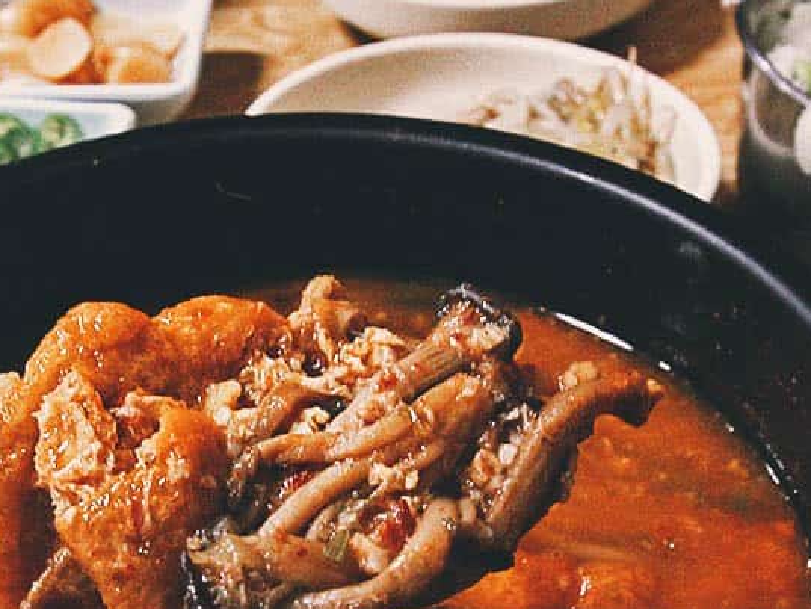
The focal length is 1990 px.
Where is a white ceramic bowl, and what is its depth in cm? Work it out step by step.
Position in the image: (477, 77)
Opposite edges: (268, 88), (710, 124)
Size in the image = sqrt((710 - 268)^2 + (124 - 88)^2) = 443 px
True size ≈ 10.5 cm
Distance = focal length * true size / size in the image = 1990 * 10.5 / 443 = 47.2 cm
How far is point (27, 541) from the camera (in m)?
0.27
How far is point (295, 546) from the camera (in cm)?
24.7
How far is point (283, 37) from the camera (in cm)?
52.9
